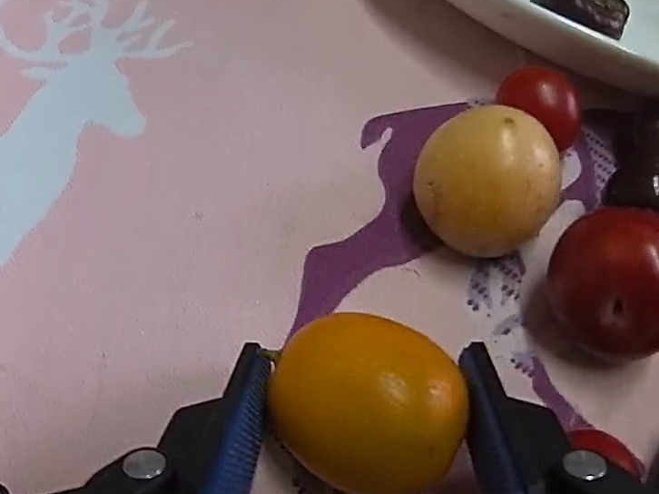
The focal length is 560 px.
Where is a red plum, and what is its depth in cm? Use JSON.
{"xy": [623, 281], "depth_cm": 11.7}
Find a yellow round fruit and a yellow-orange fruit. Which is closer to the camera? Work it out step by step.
Yellow round fruit: pixel (486, 181), depth ≈ 13.4 cm
Yellow-orange fruit: pixel (368, 406), depth ≈ 9.6 cm
Compare the depths: 9.6 < 13.4
Closer to the camera: yellow-orange fruit
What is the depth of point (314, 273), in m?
0.146
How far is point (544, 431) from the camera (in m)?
0.086
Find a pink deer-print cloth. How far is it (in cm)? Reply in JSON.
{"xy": [8, 215], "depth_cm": 14.3}
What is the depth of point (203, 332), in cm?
13.2
